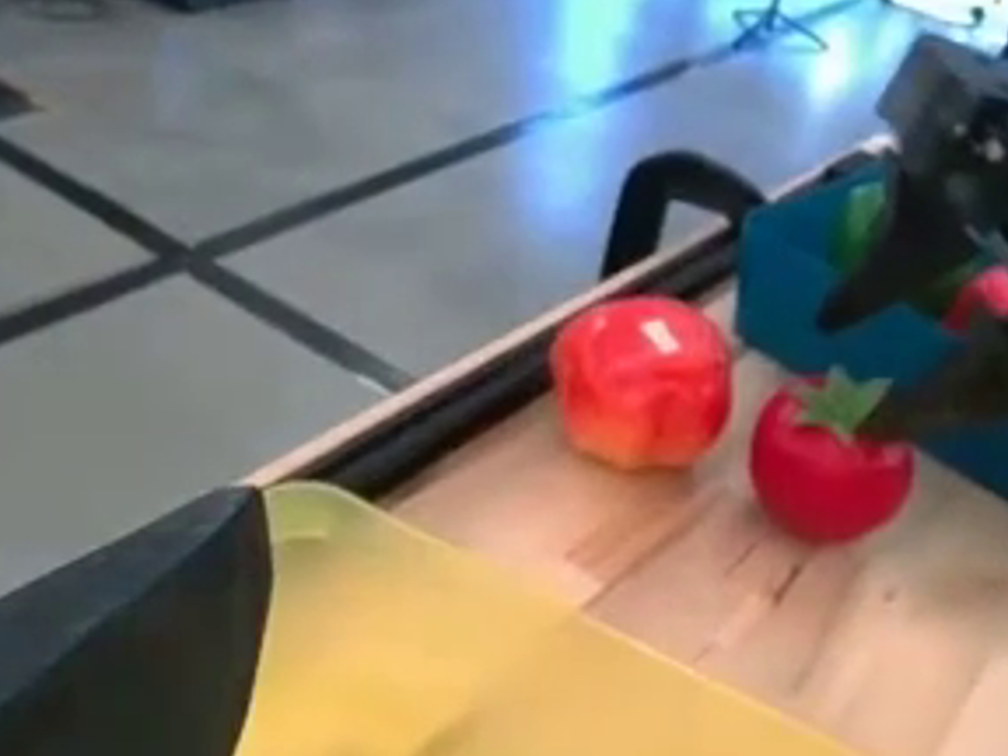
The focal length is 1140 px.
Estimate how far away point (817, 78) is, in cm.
383.6
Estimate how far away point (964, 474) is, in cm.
54.4
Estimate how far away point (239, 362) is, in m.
1.942
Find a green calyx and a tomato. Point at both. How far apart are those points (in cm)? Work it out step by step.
Green calyx: pixel (841, 400), depth ≈ 46.3 cm
Tomato: pixel (642, 351), depth ≈ 47.9 cm
Offset in the image plane ≈ 8.3 cm
Depth offset = 47.9 − 46.3 = 1.6 cm
Total distance = √(offset in the image plane² + depth offset²) = √(8.3² + 1.6²) = 8.5 cm
